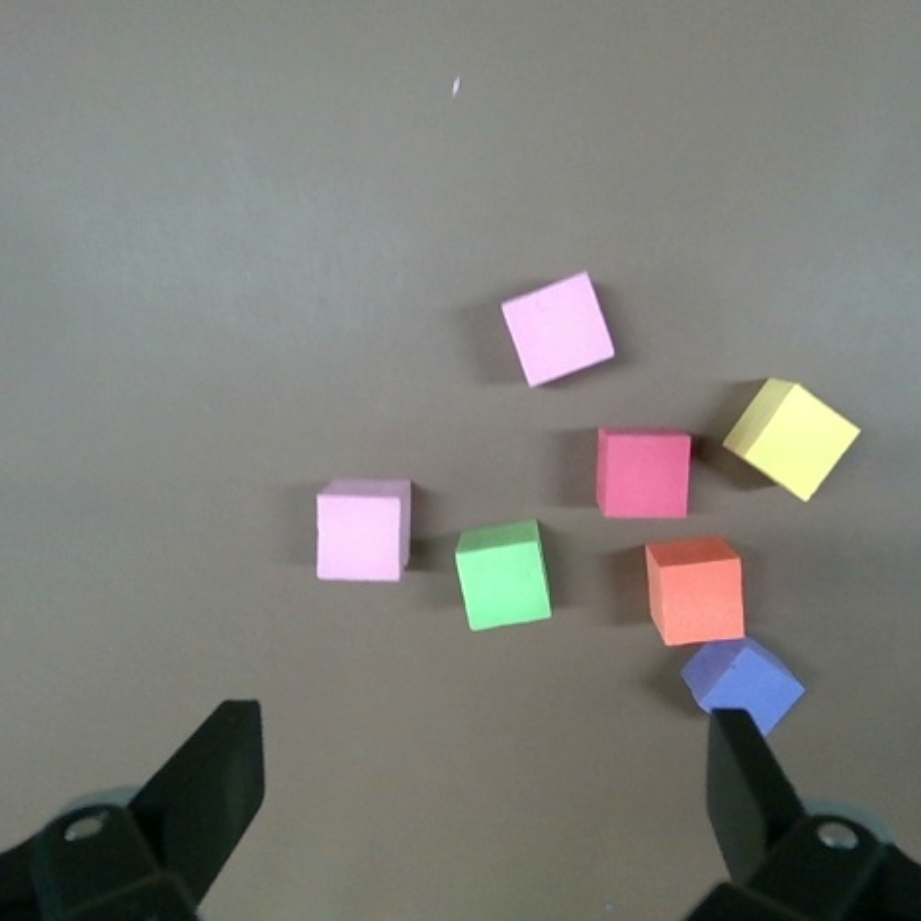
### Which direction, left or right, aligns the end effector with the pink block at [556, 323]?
I'd say right.

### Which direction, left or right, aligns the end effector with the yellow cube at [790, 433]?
I'd say right.

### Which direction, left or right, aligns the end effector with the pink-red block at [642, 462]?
I'd say right.

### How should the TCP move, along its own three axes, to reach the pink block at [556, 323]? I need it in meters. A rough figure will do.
Shift 0.02 meters to the right, 0.12 meters up and 0.37 meters forward.

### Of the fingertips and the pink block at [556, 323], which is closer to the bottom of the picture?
The fingertips are nearer the bottom of the picture than the pink block at [556, 323].

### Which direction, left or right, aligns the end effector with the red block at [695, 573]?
I'd say right.

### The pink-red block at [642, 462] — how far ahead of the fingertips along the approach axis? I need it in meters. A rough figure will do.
Roughly 0.38 meters ahead of the tips.

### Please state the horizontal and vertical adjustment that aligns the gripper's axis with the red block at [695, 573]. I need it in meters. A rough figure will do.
Aligning the claw with the red block at [695, 573] in the gripper's frame takes 0.13 meters to the right and 0.06 meters down.

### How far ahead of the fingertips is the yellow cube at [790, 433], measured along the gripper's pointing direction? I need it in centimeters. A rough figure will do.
38 centimeters.

